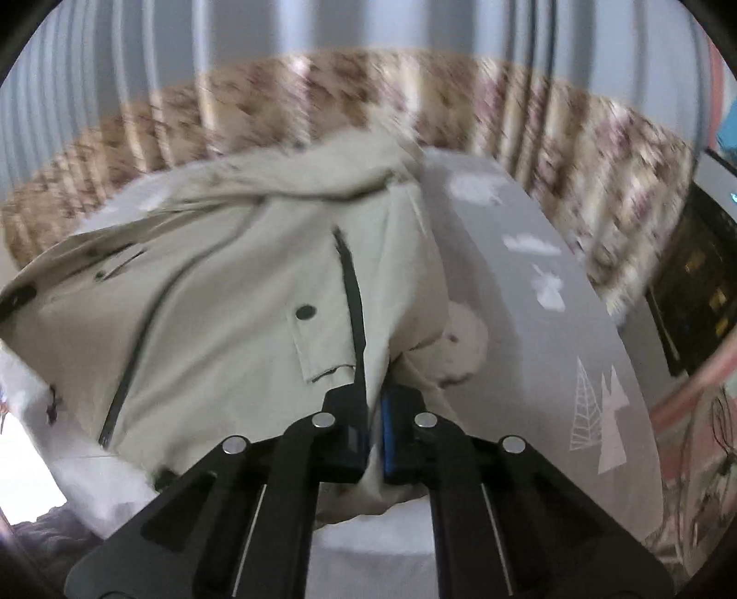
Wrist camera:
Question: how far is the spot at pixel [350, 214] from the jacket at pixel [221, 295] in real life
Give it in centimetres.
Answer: 15.7 centimetres.

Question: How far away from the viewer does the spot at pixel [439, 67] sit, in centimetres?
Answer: 48.4 centimetres.

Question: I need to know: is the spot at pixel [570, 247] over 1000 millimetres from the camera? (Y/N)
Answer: N.

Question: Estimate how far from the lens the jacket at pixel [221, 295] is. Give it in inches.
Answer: 8.6 inches.

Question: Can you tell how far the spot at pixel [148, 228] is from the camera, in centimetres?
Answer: 30.6 centimetres.

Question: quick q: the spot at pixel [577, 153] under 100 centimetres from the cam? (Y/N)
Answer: Y.

